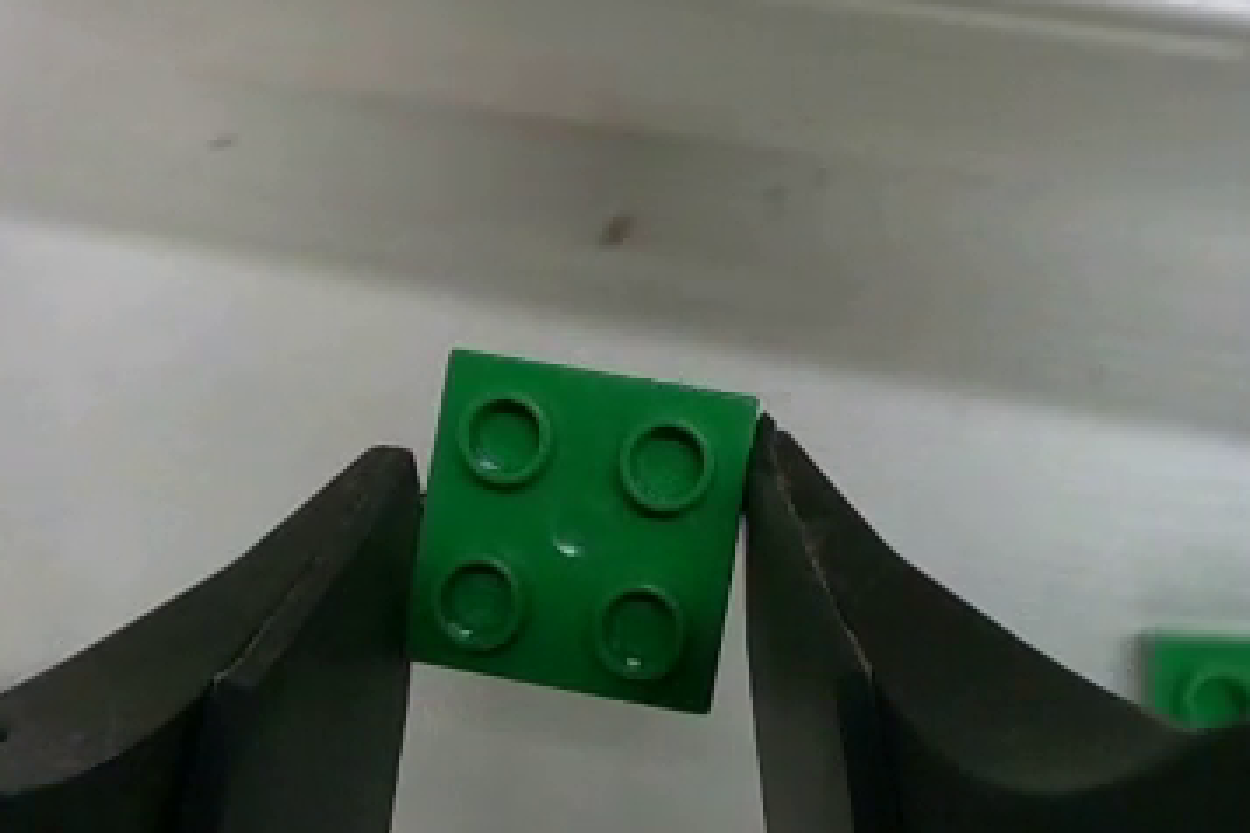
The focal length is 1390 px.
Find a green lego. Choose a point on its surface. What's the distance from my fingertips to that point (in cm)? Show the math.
Where the fingertips would meet: at (581, 469), depth ≈ 14.9 cm
Green lego: at (579, 523), depth ≈ 13.4 cm
Ahead = object depth − fingertip depth = 13.4 − 14.9 = -1.5 cm
Right of the fingertips ≈ 0.0 cm
Down from the fingertips ≈ 0.3 cm
Straight-line distance = √(ahead² + right² + down²) = √((-1.5)² + 0.0² + 0.3²) = 1.5 cm
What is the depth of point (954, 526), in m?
0.192
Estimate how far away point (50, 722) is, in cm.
7.6
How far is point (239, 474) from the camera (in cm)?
21.9
